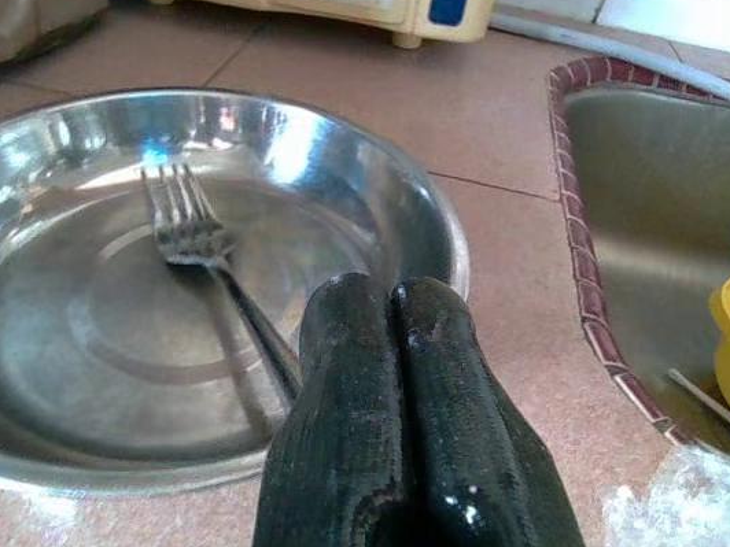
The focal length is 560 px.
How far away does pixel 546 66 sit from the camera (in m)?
0.37

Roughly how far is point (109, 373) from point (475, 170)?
0.18m

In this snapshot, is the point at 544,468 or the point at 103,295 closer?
the point at 544,468

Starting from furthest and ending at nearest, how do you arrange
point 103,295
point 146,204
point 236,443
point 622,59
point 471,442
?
point 622,59 → point 146,204 → point 103,295 → point 236,443 → point 471,442

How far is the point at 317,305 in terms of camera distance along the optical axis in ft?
0.30

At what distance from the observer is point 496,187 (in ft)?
0.84

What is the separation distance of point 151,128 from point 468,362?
19.0 cm

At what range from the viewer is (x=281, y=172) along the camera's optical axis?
0.23 meters

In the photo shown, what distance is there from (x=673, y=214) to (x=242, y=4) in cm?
35.2

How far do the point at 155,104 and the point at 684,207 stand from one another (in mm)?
394

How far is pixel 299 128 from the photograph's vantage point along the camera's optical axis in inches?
8.66

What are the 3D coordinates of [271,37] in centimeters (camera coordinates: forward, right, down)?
(33.2, -5.7, -14.3)

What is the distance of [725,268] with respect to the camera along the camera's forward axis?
1.501 feet

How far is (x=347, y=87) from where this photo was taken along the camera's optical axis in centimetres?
30.3

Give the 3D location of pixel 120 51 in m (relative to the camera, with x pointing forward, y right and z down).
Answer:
(0.295, -0.133, -0.120)

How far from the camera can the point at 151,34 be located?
31.2cm

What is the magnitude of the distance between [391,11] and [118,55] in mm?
149

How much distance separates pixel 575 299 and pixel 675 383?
10.03 inches

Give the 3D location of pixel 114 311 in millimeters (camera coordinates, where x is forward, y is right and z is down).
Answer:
(178, -83, 13)

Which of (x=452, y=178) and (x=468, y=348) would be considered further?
(x=452, y=178)

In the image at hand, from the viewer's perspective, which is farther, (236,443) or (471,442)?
(236,443)

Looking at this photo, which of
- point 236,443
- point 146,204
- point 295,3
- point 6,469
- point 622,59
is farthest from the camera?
point 622,59

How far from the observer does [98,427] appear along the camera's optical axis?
0.15 meters
